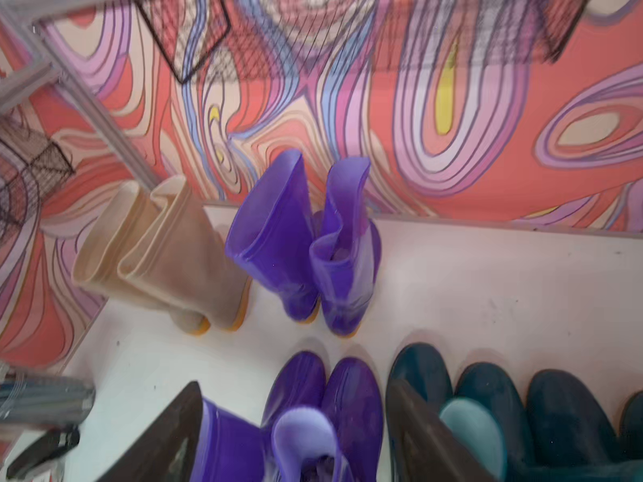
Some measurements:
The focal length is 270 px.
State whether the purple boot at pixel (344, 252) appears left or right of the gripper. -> right
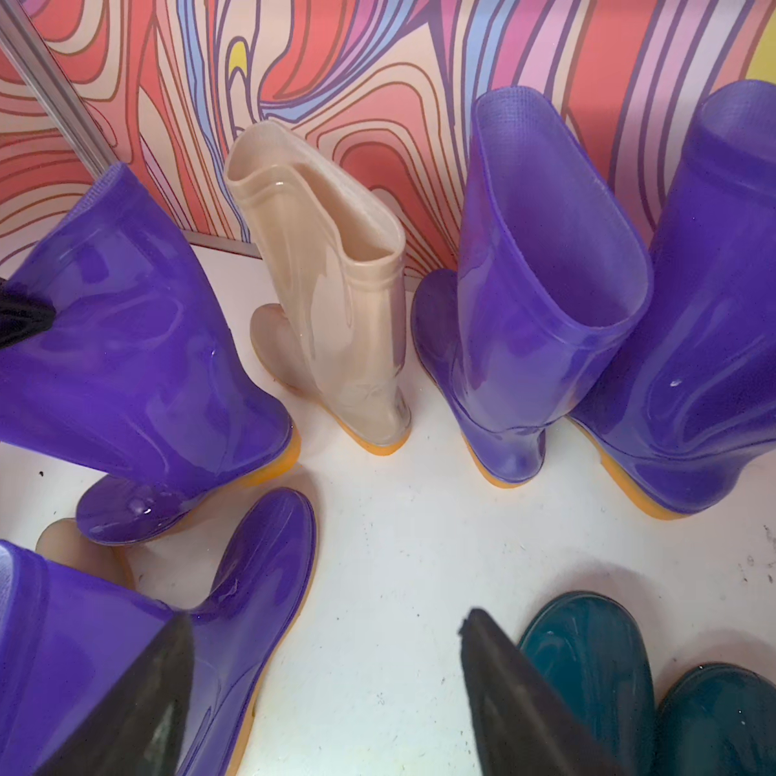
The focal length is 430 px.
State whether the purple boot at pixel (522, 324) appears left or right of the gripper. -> right
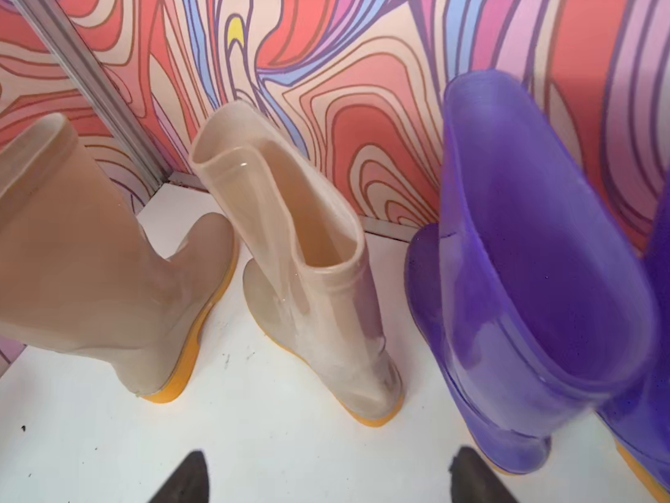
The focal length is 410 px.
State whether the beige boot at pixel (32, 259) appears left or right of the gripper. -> left
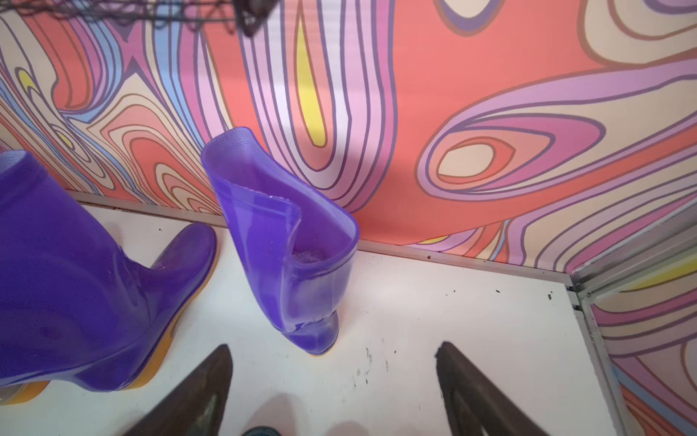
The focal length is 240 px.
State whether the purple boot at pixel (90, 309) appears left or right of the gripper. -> left
